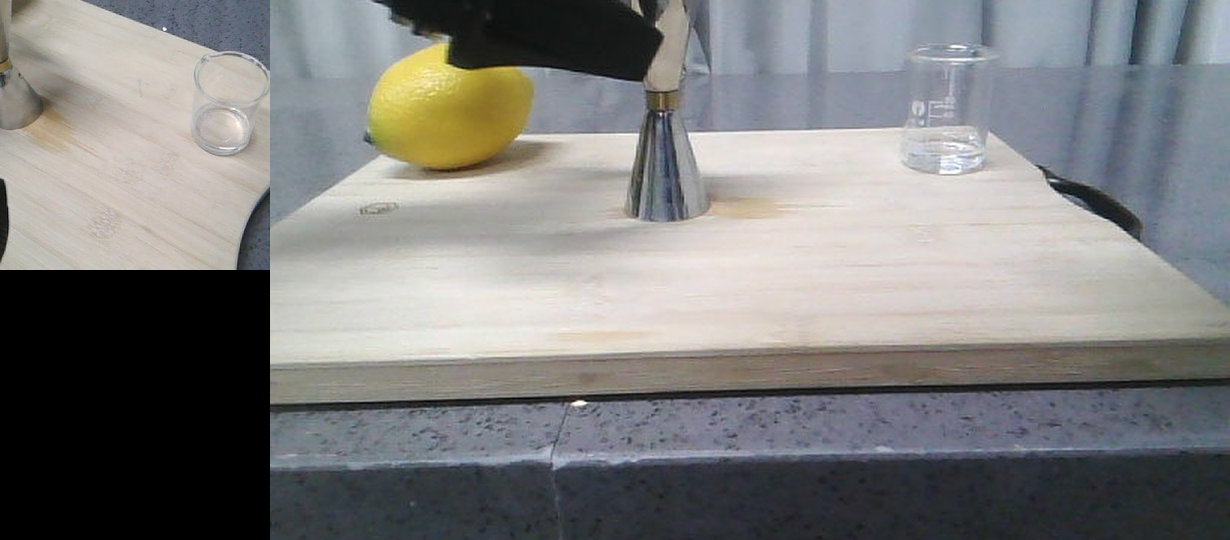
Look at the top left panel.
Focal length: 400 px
Prompt: What's the distance between the gripper's fingertips and the faint yellowish stain at (58, 130)? Tell me briefly.
Response: Straight-line range from the fingertips to the faint yellowish stain at (58, 130): 7.8 inches.

